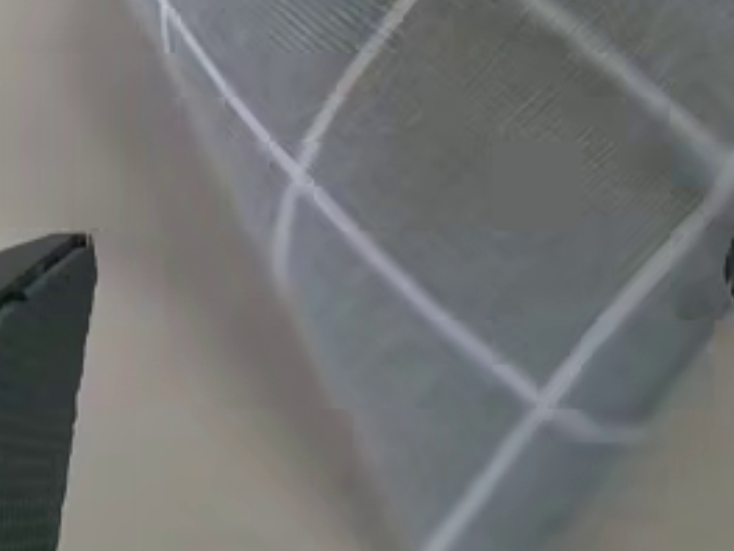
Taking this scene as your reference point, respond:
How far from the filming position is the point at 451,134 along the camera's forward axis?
0.13 metres

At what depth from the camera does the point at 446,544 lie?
13.8 cm

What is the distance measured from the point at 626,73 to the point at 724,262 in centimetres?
2.1

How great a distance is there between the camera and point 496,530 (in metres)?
0.14

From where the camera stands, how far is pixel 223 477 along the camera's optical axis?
0.15 metres

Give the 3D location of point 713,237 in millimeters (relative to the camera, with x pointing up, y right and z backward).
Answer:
(4, 34, -111)

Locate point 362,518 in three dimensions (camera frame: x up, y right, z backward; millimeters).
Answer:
(-31, -1, -143)

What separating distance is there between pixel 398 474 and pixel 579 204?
45mm

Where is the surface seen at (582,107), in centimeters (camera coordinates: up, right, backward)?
(1.8, 2.3, -11.8)

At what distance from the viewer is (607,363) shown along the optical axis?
0.393 feet

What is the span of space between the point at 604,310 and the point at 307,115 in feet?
0.16

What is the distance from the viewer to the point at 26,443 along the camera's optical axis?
0.08m

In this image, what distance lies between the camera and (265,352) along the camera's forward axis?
0.16 metres

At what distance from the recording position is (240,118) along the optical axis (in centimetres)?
16.0

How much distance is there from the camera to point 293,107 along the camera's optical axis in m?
0.15

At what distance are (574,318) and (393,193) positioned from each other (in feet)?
0.09

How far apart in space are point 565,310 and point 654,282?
0.42 inches
